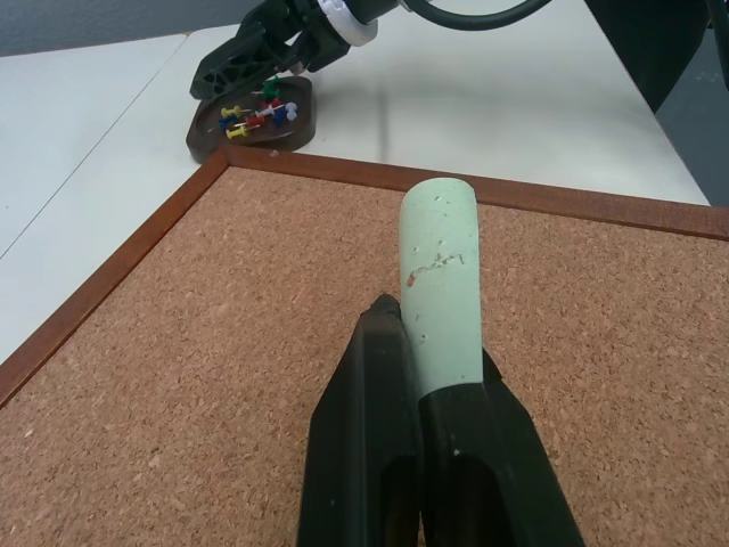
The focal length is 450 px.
Prompt: Does the gap between the lens and the surface at x=287, y=365 exceed 8.1 centimetres? (Y/N)
Response: Y

Prompt: what depth is the surface at x=303, y=360 at
In centimetres, please. Round it. Digits only.
Response: 17

Prompt: How far from the camera would you say the surface at x=228, y=312 is in centimetres? Round it. Digits only.
Response: 20

Prompt: Straight-line distance, the surface at x=228, y=312 to the surface at x=548, y=361 in centimetres? Round it. Digits only.
Response: 13

Prompt: Of the surface at x=90, y=389 and the surface at x=158, y=488, which sits deeper in the scene?
Response: surface at x=90, y=389

Prompt: Which has the larger depth value, the surface at x=316, y=45 or the surface at x=548, y=361?
Response: surface at x=316, y=45

Prompt: Estimate the distance that separates the surface at x=158, y=488 and the surface at x=303, y=360. In centimetres, please. Round it. Digits only.
Response: 6

